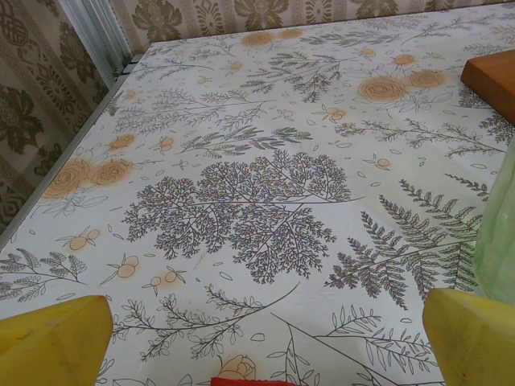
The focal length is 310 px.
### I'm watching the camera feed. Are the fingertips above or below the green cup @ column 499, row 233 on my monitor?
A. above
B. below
B

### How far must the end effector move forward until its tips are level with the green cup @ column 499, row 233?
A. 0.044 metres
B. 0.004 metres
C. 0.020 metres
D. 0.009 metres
A

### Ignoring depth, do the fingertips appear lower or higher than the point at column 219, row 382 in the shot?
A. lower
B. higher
B

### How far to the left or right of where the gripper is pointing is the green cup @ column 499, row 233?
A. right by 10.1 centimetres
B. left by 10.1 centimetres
A

